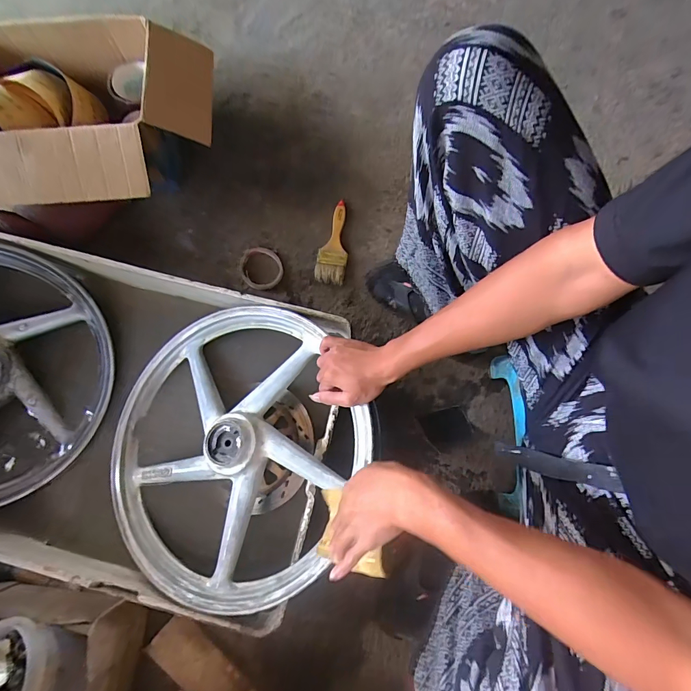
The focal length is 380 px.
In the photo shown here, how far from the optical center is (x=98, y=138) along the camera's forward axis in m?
0.640

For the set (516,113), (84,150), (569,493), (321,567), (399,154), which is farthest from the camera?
(399,154)

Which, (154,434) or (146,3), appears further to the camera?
(146,3)

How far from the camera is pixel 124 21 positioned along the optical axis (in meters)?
0.681

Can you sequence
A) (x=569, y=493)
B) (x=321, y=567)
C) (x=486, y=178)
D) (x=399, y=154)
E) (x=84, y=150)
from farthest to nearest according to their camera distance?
1. (x=399, y=154)
2. (x=84, y=150)
3. (x=321, y=567)
4. (x=569, y=493)
5. (x=486, y=178)

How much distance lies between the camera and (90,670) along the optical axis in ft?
1.740

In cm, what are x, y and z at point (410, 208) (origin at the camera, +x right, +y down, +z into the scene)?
(9.0, -19.0, 53.4)

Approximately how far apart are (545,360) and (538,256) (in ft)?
0.501

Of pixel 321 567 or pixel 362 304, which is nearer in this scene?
pixel 321 567

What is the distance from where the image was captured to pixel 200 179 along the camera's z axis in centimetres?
75.5

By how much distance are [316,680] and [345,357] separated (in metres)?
0.534

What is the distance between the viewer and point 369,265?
784 mm

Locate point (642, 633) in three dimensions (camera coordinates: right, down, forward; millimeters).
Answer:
(205, 199, 265)

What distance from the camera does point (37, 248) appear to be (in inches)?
26.06

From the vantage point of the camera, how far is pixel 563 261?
0.341 metres

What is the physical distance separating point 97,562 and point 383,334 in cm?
60.6

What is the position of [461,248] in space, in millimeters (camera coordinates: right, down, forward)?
(131, -110, 436)

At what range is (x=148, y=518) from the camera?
618 millimetres

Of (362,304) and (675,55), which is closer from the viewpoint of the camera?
(362,304)

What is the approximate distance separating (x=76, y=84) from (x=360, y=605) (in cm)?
107.3

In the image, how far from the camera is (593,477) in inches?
16.14

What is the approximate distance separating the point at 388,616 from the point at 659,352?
1.896 feet

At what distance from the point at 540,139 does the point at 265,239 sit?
1.807 feet
